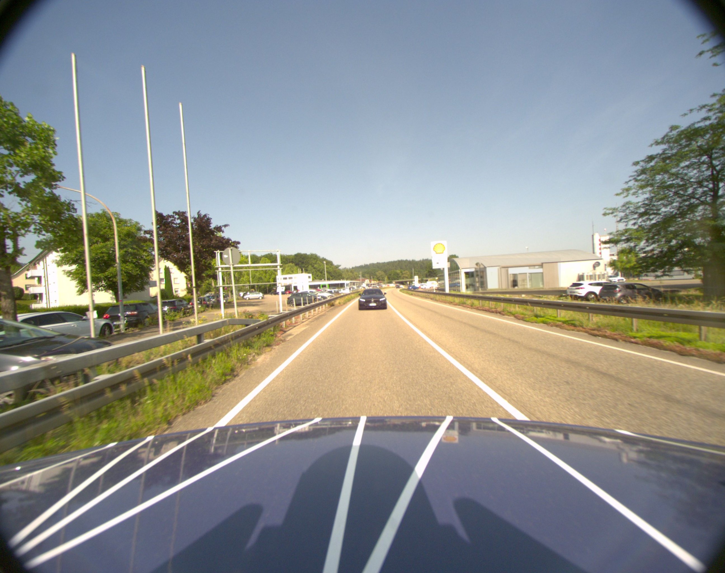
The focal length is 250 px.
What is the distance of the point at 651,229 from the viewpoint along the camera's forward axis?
758 inches

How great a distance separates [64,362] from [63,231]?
7.03m

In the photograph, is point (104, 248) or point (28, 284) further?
point (28, 284)

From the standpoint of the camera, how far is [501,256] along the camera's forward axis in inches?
1768

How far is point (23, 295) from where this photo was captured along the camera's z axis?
48794 millimetres

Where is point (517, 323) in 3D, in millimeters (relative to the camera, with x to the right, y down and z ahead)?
(6281, 1397, 10412)

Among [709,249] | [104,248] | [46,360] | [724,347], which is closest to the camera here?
[46,360]

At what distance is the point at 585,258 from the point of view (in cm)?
3959

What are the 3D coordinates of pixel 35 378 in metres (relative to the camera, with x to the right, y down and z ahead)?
(-5.11, 1.38, 3.96)

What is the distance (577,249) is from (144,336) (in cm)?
5829

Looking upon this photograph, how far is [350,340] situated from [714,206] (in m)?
26.0

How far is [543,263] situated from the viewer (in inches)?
1579

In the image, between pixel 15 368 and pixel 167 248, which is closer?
pixel 15 368

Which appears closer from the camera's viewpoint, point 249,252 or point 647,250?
point 249,252

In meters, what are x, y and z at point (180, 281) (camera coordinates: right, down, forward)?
(-49.04, -2.05, 68.12)

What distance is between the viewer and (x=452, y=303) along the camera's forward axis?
2069 centimetres

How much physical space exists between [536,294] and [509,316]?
746 inches

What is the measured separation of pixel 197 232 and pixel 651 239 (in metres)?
35.8

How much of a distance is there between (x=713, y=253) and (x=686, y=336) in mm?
17038

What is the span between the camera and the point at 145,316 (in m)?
13.8

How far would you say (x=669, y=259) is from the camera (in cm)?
1858

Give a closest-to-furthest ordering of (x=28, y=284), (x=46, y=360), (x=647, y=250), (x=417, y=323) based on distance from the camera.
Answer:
1. (x=46, y=360)
2. (x=417, y=323)
3. (x=647, y=250)
4. (x=28, y=284)

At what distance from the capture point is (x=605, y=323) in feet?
27.0
